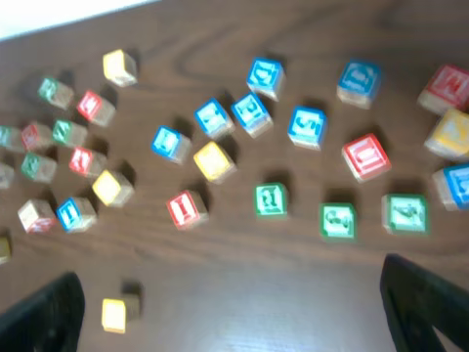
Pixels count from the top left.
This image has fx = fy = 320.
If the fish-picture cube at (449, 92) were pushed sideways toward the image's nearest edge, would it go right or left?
right
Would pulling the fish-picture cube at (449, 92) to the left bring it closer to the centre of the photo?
yes
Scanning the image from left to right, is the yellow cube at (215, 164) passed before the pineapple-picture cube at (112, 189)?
no
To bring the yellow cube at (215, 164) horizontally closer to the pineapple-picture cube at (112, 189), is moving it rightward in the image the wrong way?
yes
